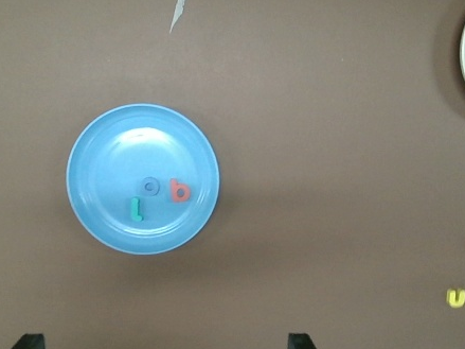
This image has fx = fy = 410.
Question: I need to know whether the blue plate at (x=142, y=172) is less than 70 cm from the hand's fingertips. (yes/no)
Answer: Yes

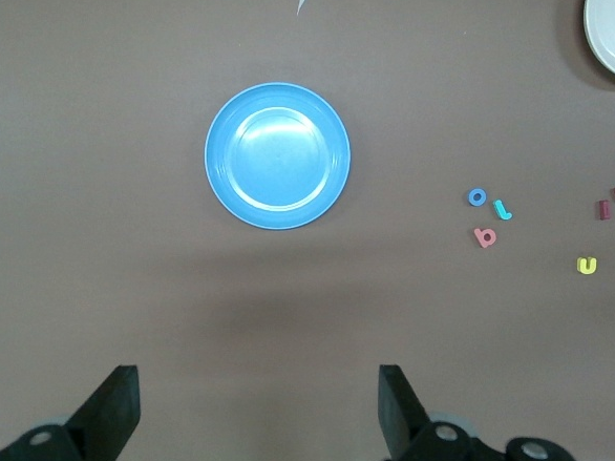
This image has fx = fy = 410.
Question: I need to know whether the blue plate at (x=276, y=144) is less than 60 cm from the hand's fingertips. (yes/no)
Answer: Yes

